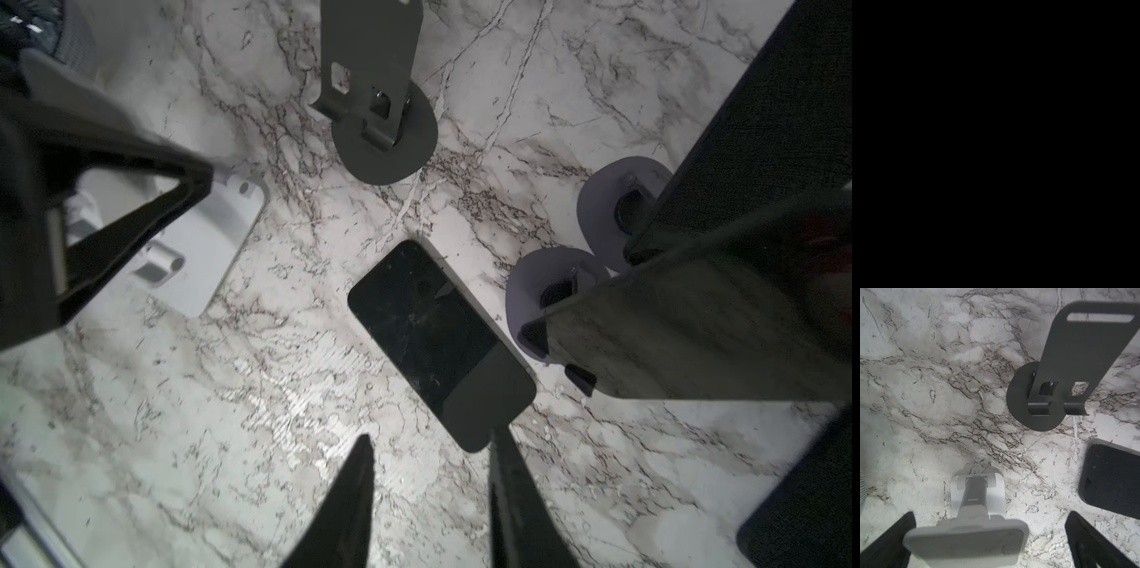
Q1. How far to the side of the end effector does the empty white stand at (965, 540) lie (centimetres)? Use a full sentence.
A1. The left-right offset of the empty white stand at (965, 540) with respect to the end effector is 1.2 centimetres to the left.

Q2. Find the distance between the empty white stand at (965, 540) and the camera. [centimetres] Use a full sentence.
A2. Along the camera's viewing axis, the empty white stand at (965, 540) is 8.0 centimetres out.

